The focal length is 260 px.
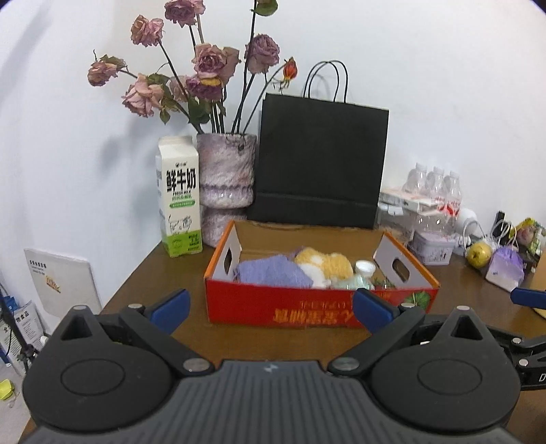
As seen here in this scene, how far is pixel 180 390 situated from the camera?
0.05 meters

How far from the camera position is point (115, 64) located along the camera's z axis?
35.2 centimetres

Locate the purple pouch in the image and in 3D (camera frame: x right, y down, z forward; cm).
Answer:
(271,271), at (-0.1, 7.1, 40.8)

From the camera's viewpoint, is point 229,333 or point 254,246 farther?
point 254,246

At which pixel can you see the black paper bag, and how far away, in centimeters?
(319, 164), 48.3 centimeters

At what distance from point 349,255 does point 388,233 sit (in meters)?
0.10

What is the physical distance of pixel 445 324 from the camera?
0.07 m

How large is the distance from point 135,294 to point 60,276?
0.69 meters

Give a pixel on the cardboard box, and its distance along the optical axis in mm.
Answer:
(320,307), 307 mm

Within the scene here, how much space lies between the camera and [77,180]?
1.967 feet

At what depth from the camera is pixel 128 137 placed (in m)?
0.56

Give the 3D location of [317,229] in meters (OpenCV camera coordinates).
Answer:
(0.092, 0.005, 0.510)

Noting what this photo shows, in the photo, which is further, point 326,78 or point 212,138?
point 326,78

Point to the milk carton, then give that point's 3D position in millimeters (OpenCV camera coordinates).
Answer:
[179,194], at (-172, -61, 453)

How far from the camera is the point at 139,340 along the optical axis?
0.07m

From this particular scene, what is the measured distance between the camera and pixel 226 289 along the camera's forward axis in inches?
11.72

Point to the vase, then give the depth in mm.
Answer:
[225, 178], 475 mm

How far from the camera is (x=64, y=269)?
69.4 centimetres

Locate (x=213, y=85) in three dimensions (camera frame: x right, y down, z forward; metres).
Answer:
(-0.092, -0.223, 0.349)

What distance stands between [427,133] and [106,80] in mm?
768

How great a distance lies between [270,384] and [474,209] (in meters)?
0.86

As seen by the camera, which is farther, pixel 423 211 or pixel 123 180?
pixel 123 180
